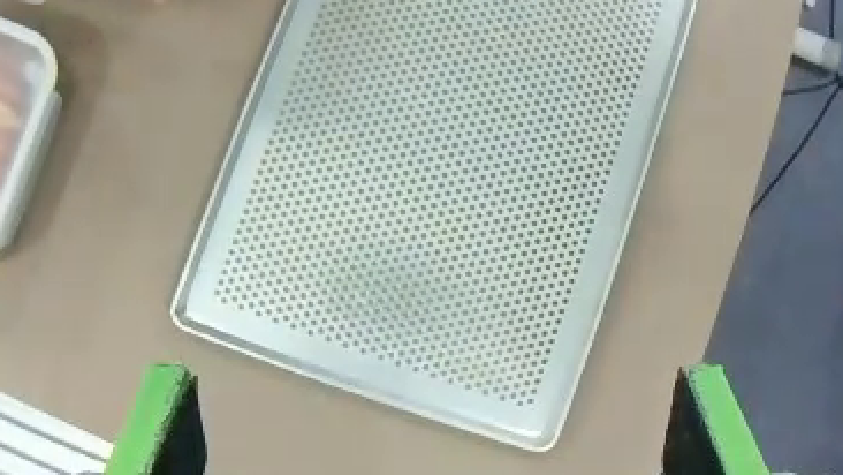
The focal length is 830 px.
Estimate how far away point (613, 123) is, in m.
0.646
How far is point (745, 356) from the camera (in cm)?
154.9
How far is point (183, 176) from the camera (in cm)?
62.1
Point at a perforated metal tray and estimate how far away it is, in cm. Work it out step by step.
Position in the image: (413, 236)
Endpoints: (256, 82), (632, 213)
Size in pixels = sqrt((632 - 256)^2 + (213 - 82)^2) = 398 px
Real size ≈ 30.9 cm
Distance = focal length * real size / size in pixels = 830 * 30.9 / 398 = 64.4 cm
